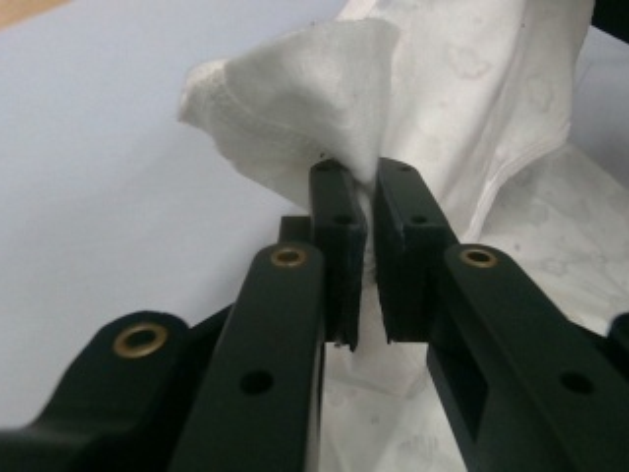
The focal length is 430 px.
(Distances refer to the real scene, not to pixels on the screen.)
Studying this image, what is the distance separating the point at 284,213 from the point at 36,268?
11.2 centimetres

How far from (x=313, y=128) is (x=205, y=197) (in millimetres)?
121

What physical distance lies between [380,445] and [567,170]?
213 mm

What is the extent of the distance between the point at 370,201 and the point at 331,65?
35mm

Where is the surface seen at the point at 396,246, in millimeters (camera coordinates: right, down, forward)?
(17, 2, 87)

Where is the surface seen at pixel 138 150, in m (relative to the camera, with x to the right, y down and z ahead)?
(-0.092, -0.045, 0.227)

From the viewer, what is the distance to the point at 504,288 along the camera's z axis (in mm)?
69

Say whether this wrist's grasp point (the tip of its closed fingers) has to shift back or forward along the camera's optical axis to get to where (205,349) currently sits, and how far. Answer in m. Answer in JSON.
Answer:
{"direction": "back", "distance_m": 0.035}

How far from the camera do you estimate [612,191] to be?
26.8cm

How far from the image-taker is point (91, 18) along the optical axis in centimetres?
27.2

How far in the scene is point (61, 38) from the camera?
0.849ft

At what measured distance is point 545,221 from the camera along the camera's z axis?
244 mm

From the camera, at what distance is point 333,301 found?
0.09m

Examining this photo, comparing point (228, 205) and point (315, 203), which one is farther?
point (228, 205)

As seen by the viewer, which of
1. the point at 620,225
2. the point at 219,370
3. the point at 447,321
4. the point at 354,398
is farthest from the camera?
the point at 620,225

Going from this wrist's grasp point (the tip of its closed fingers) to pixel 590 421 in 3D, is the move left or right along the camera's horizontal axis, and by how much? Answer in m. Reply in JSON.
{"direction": "right", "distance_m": 0.023}

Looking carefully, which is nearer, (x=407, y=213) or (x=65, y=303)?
(x=407, y=213)

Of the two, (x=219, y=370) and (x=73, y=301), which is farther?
(x=73, y=301)

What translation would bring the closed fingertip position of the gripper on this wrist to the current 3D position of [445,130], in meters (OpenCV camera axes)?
(0.038, -0.033, 0.042)

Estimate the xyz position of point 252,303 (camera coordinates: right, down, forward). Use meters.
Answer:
(-0.010, 0.011, 0.070)

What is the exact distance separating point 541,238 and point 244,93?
0.20 m

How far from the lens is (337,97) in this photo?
0.341ft

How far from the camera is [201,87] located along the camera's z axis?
11.2 centimetres

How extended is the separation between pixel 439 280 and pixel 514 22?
0.14 m

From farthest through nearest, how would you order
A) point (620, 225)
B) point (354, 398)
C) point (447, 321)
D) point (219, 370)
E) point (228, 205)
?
point (620, 225) → point (228, 205) → point (354, 398) → point (447, 321) → point (219, 370)

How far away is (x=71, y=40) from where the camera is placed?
26.0cm

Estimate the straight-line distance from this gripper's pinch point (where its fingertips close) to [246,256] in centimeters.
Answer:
10.8
